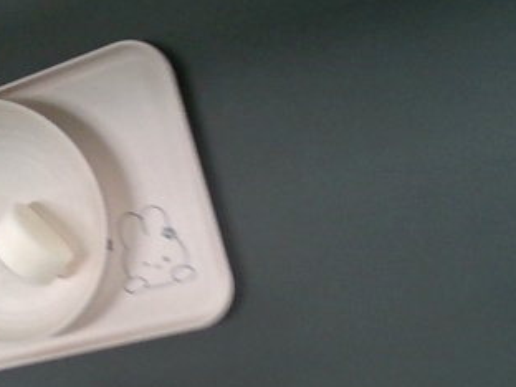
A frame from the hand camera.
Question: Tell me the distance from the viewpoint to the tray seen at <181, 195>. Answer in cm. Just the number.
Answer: 47.6

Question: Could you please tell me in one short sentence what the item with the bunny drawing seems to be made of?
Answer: It seems to be made of plastic.

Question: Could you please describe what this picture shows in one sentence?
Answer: A pale pinkish tray with a line drawing of a bunny sits on a dark grey surface, holding a round dish with a small whitish piece in it, and the left side of the tray is cut off by the edge of the photo.

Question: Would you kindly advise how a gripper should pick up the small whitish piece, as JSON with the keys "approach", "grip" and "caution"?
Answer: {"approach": "from above", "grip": "gently pinch its opposite sides", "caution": "use light force in case it is soft, and avoid hitting the rim around it"}

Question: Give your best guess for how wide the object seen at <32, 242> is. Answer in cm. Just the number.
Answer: 6.5

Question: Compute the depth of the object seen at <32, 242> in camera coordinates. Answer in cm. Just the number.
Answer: 48.8

